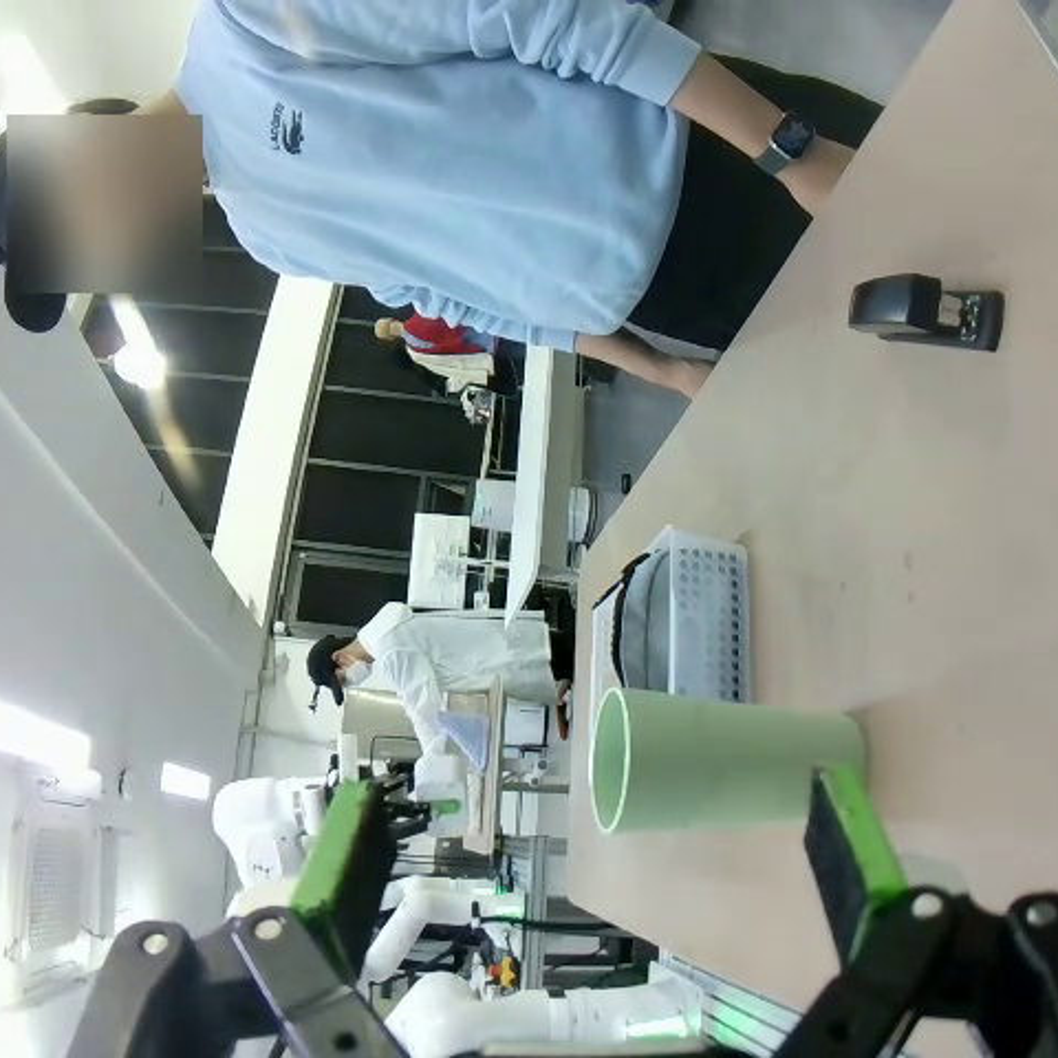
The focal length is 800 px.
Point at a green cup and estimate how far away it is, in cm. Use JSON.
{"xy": [675, 761], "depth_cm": 42.5}
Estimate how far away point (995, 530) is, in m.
0.362
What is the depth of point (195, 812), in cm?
420.4
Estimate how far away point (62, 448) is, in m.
2.623
